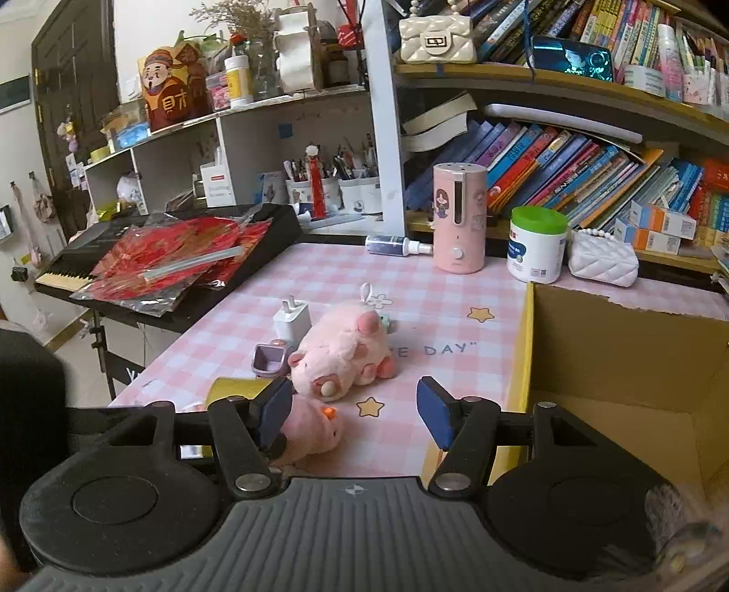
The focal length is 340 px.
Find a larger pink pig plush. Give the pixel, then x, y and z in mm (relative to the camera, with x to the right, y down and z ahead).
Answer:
[341, 354], at (-8, 48, 314)

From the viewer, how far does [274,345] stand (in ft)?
1.129

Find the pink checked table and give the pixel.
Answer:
(356, 282)

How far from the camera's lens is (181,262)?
519mm

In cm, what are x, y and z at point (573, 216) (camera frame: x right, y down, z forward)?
(43.6, -16.9, 55.2)

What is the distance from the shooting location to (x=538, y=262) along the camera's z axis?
45.4cm

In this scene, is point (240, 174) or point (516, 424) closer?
point (516, 424)

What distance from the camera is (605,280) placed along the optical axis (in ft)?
1.452

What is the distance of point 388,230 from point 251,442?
0.586 meters

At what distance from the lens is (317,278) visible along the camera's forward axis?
564 mm

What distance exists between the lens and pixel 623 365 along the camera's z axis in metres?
0.238

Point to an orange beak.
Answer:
(329, 413)

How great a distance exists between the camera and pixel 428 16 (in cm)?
41.8

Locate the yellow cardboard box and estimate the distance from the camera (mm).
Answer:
(614, 364), 243 mm

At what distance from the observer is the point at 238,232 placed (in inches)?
23.33

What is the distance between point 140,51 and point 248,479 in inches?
62.09

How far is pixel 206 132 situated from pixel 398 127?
31.61 inches

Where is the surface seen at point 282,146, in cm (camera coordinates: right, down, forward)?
(-20.5, -46.5, 92.9)

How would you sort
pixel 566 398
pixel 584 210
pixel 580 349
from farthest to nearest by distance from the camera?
pixel 584 210 → pixel 566 398 → pixel 580 349

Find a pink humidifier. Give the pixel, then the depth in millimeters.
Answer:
[458, 219], 479 millimeters

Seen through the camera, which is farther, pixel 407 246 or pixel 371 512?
pixel 407 246

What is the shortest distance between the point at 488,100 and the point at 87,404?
2.085 meters

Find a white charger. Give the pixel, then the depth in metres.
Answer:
[291, 319], 0.378 metres
